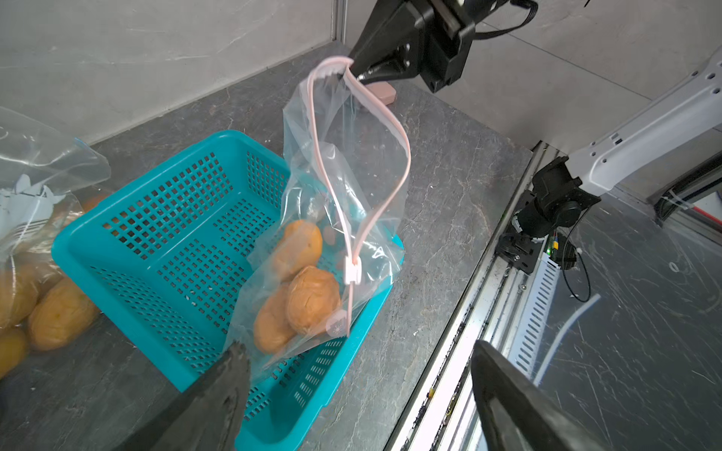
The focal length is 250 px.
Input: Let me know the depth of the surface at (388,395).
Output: 13.2 in.
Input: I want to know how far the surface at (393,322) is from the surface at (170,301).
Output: 12.5 in.
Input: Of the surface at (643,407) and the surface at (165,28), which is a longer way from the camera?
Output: The surface at (165,28).
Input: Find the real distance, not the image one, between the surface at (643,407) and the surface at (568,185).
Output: 12.7 in.
